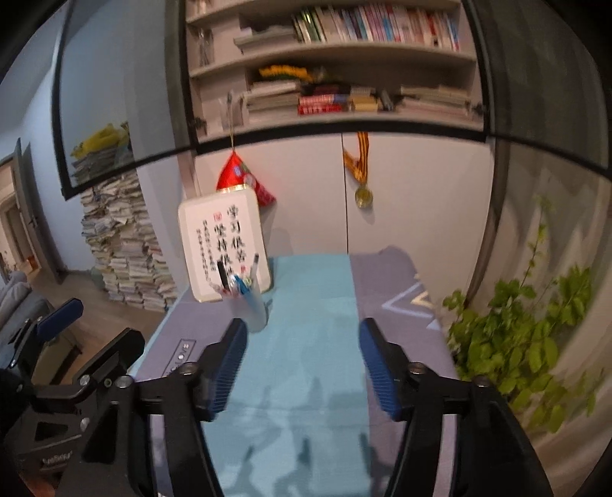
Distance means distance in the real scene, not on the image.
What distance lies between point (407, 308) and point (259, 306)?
0.946ft

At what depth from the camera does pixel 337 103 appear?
0.595 metres

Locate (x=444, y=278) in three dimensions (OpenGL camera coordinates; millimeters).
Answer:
(567, -68, -832)

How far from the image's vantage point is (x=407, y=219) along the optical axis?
0.737 m

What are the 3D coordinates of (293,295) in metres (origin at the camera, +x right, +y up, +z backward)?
(-0.023, -0.076, -0.513)

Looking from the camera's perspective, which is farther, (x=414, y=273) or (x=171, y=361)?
(x=414, y=273)

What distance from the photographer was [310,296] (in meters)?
0.504

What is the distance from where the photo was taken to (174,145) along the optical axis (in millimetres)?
640

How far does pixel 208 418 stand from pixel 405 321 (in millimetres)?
416

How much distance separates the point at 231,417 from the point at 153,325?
121.2 centimetres

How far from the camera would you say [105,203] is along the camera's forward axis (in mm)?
931

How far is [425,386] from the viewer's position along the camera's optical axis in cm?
6.6

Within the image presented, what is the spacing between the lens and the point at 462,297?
0.618 metres

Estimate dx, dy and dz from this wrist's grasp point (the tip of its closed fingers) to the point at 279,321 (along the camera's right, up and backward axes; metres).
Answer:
(-0.048, -0.081, -0.321)

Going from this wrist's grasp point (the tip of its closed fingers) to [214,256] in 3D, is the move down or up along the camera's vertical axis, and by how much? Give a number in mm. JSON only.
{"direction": "up", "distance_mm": 47}

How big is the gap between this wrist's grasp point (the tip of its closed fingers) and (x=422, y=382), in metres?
0.074

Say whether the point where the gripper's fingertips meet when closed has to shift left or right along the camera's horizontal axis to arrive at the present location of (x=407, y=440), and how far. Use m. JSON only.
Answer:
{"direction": "right", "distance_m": 0.028}

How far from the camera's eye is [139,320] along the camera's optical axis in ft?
3.988

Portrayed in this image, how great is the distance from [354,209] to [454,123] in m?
0.466

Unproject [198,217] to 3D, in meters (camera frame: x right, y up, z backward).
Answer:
(-0.242, 0.101, -0.496)

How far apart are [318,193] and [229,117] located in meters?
0.410

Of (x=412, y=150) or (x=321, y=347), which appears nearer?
(x=321, y=347)

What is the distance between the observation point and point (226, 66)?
1.901ft

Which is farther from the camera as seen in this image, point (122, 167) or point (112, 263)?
point (112, 263)

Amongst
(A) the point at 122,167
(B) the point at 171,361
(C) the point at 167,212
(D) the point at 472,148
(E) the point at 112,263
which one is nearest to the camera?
(B) the point at 171,361

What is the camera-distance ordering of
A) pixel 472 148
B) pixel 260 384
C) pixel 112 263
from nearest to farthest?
pixel 260 384
pixel 472 148
pixel 112 263

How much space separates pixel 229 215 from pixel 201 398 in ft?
1.582
